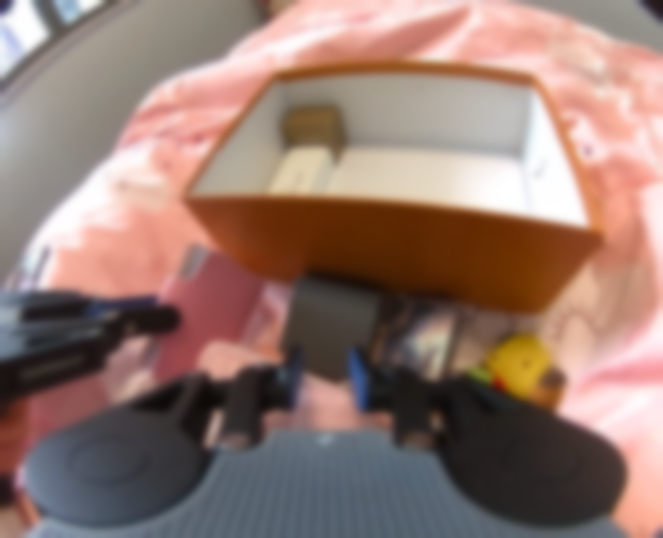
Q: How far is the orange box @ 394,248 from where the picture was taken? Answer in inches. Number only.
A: 7.8
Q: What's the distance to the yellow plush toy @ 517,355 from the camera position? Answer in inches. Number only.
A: 8.4
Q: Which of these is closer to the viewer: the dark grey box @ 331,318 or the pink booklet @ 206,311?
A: pink booklet
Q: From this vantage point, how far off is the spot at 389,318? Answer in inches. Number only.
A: 9.7
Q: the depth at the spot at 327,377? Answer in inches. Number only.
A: 8.9
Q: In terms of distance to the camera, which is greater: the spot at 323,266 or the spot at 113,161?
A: spot at 113,161
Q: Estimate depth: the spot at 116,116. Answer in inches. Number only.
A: 38.9
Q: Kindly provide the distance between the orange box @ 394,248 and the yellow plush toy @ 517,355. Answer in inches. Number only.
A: 5.6
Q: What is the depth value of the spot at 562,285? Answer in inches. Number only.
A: 6.9
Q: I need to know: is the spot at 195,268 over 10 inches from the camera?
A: no
